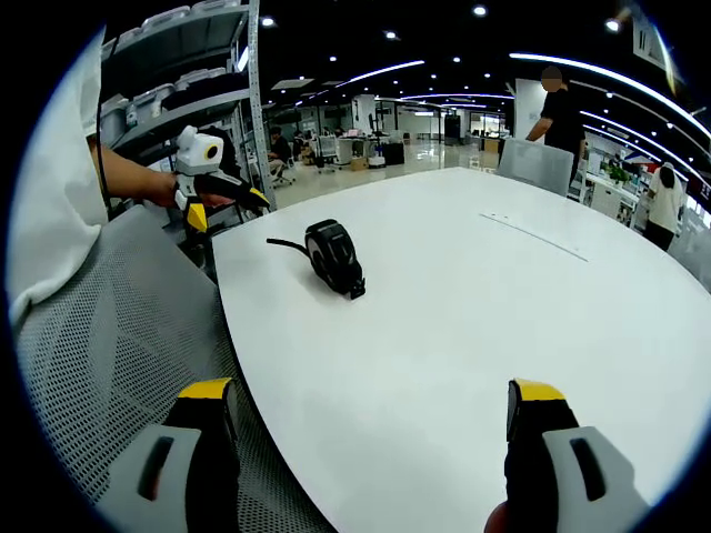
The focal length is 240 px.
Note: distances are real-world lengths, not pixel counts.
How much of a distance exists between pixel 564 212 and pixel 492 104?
661.8 centimetres

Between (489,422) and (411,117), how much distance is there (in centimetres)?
648.9

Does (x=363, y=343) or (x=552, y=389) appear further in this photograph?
(x=363, y=343)

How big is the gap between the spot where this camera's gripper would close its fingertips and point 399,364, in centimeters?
10.5

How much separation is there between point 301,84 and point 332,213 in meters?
6.289

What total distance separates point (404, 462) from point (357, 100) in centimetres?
656.2

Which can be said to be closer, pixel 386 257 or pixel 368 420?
pixel 368 420

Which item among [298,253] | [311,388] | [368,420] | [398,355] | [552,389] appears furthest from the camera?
[298,253]

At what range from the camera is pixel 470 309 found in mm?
275

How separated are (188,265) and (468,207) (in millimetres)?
642

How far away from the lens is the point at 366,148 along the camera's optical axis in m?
4.574

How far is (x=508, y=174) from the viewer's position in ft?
3.738

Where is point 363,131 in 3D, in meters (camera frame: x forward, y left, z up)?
(5.085, 0.044, 3.478)

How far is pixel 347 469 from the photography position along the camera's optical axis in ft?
0.453

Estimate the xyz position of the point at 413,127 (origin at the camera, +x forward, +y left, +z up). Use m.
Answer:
(5.156, -1.237, 3.740)

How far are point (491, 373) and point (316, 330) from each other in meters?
0.200

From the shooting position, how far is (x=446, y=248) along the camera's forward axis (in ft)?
1.313

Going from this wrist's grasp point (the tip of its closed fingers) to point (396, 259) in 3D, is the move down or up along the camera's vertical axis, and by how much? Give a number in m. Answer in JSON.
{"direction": "up", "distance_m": 0.083}

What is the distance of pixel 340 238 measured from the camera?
0.964ft

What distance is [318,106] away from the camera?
5150mm

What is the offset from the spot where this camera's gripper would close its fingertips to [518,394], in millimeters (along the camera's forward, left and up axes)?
(-46, -65, 7)

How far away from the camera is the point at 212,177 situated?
1.035 feet

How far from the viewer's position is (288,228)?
0.527 m

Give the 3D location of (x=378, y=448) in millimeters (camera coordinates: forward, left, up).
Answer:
(153, -10, -143)

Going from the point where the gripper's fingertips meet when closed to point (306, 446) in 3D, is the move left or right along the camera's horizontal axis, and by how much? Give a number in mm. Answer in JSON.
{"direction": "left", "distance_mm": 54}

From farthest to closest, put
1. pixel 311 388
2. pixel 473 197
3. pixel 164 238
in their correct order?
pixel 473 197, pixel 164 238, pixel 311 388

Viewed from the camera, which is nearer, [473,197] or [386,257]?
[386,257]
